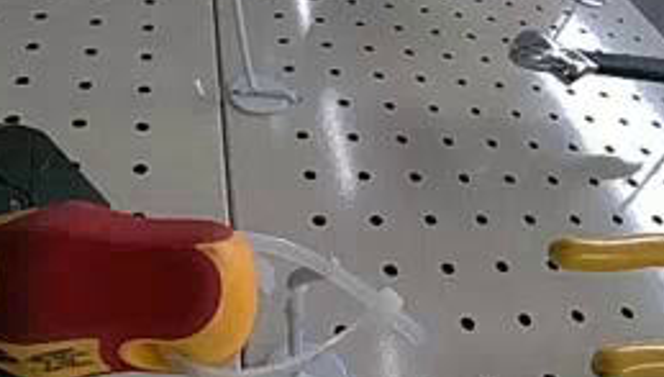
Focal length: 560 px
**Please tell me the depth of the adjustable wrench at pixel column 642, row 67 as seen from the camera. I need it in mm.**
342 millimetres

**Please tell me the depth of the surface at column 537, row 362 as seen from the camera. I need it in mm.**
237 millimetres

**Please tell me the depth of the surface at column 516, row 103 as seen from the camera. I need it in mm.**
369 millimetres

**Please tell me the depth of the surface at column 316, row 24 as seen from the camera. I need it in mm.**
381 millimetres

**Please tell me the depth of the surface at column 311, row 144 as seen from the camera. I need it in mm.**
298 millimetres

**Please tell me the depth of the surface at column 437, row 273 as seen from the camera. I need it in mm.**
258 millimetres

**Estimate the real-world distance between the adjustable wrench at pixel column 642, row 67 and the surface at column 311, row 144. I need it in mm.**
212 millimetres

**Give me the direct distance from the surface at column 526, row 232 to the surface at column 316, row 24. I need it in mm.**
197 millimetres

